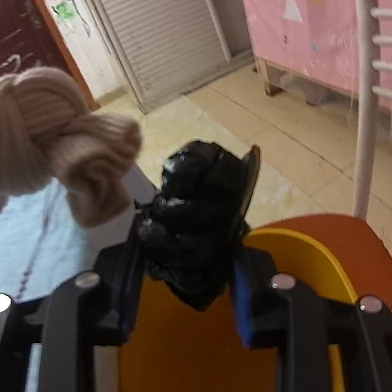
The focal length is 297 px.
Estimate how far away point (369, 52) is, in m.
0.324
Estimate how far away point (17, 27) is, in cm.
200.3
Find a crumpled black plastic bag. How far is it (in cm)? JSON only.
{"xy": [203, 218], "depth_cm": 9.0}
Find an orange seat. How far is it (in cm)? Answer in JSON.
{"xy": [357, 243], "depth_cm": 43.8}
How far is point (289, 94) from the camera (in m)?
1.656
